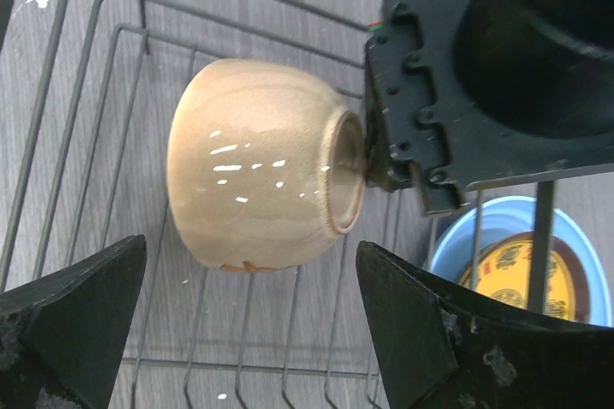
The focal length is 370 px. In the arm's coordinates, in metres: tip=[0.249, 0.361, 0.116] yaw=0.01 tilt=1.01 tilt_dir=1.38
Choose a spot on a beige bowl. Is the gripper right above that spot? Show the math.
Beige bowl: pixel (244, 232)
Where the gripper would land: (240, 247)
Error right in the image ~ 0.000 m
Error up in the image ~ 0.007 m
Image right, in the arm's axes = (cos(yaw), sin(yaw)) = (cos(0.01), sin(0.01)) = (1.000, 0.010)
Image up, in the arm's axes = (-sin(yaw), cos(yaw)) = (-0.010, 1.000)
Move = error right * image right + error up * image up = 0.000 * (1.000, 0.010) + 0.007 * (-0.010, 1.000) = (0.000, 0.007) m
New position = tip + move = (0.249, 0.361) + (0.000, 0.007) = (0.249, 0.368) m
Length of the move = sqrt(0.000**2 + 0.007**2) = 0.007 m
Lined up (within 0.02 m)? 0.007 < 0.02, so yes
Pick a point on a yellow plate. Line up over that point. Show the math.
Yellow plate: pixel (502, 281)
Where the gripper would land: (240, 247)
Error right in the image ~ 0.232 m
Error up in the image ~ -0.028 m
Image right, in the arm's axes = (cos(yaw), sin(yaw)) = (cos(0.01), sin(0.01)) = (1.000, 0.010)
Image up, in the arm's axes = (-sin(yaw), cos(yaw)) = (-0.010, 1.000)
Move = error right * image right + error up * image up = 0.232 * (1.000, 0.010) + (-0.028) * (-0.010, 1.000) = (0.232, -0.026) m
New position = tip + move = (0.249, 0.361) + (0.232, -0.026) = (0.481, 0.335) m
Length of the move = sqrt(0.232**2 + (-0.026)**2) = 0.233 m
Lined up before the move (within 0.02 m)? 0.233 >= 0.02, so no
